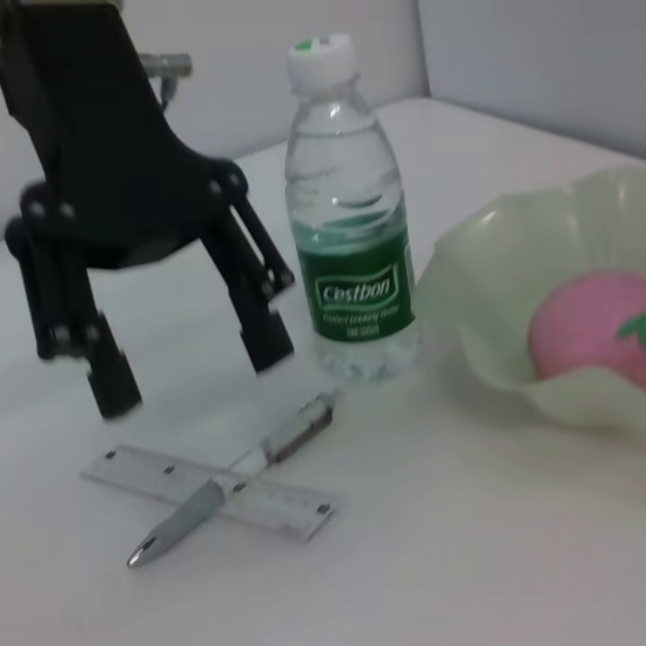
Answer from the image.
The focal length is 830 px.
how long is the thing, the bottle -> Somewhere around 17.8 cm.
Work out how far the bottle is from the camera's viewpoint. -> That's 41.3 cm.
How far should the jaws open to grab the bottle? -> Around 5.8 cm, I'd say.
